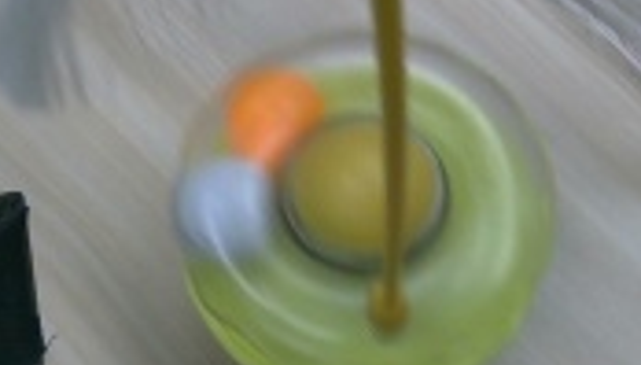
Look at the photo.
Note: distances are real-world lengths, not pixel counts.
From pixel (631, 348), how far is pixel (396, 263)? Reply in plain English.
I'd say 9.1 cm.
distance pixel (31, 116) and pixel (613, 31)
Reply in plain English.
Best guess: 18.5 cm.
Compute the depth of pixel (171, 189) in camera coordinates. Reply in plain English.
Around 23.2 cm.
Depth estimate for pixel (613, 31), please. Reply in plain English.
Around 25.9 cm.
